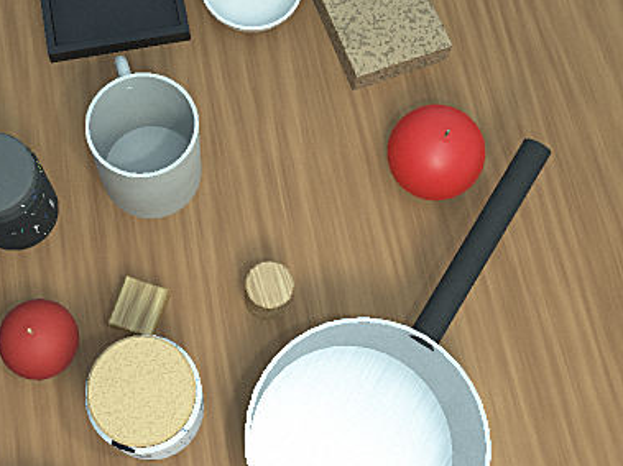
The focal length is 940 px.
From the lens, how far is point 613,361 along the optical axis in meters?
0.798

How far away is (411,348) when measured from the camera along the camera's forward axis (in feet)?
2.391

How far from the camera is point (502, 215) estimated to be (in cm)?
70.3

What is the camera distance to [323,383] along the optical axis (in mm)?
767

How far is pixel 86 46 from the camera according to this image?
0.817 metres

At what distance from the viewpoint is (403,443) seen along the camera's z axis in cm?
76.0

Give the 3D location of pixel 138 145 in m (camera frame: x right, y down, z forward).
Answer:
(-0.150, -0.076, 0.809)

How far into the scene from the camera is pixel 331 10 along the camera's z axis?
83.3cm

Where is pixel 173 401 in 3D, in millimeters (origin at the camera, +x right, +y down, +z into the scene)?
(-94, 114, 641)

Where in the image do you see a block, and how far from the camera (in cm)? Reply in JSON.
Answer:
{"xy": [138, 307], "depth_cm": 74.7}

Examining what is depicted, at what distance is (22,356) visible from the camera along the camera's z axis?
702 mm

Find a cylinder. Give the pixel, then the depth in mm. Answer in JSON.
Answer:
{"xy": [268, 289], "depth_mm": 737}
